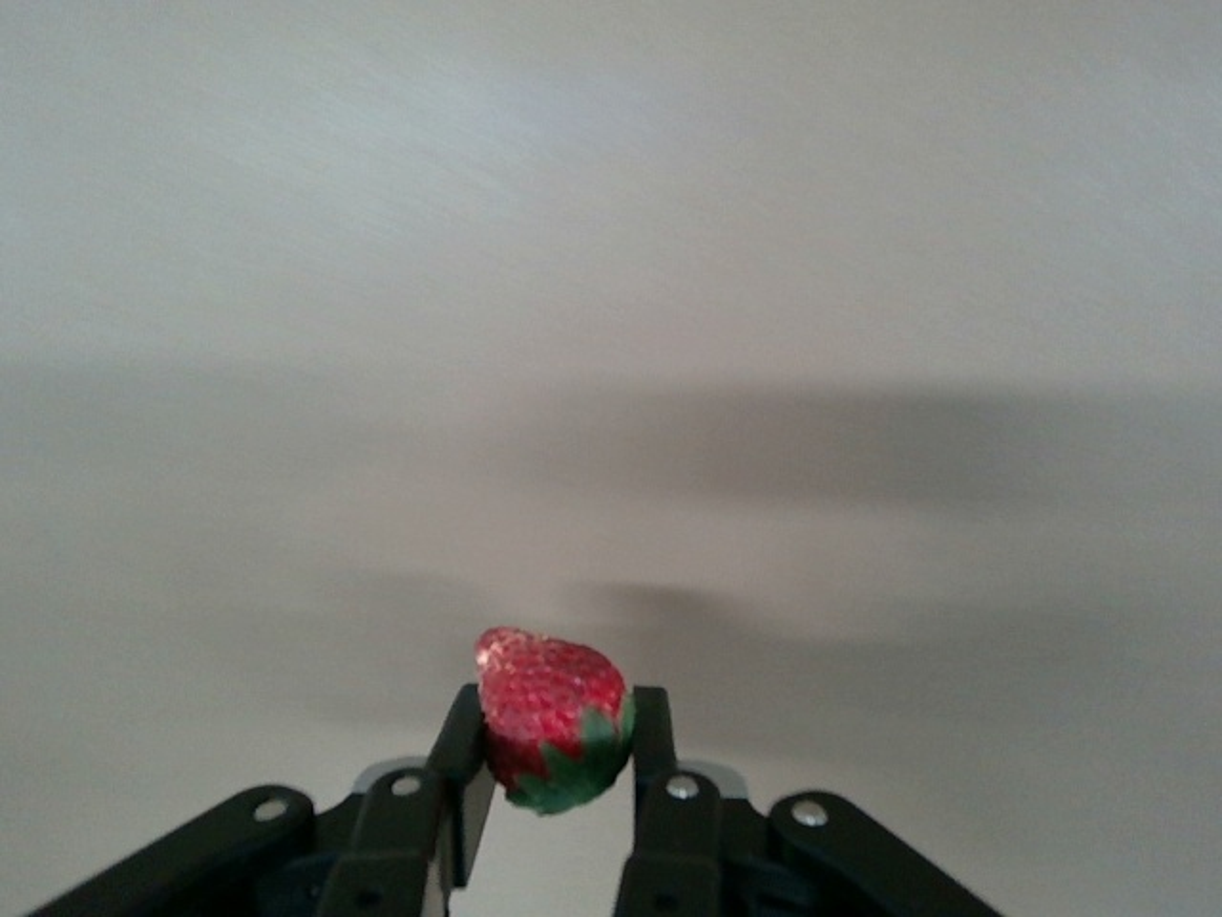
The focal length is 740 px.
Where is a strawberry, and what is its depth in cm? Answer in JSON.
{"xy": [554, 696], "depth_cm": 13.6}
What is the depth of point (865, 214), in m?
0.177
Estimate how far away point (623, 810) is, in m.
0.221
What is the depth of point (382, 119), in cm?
18.1
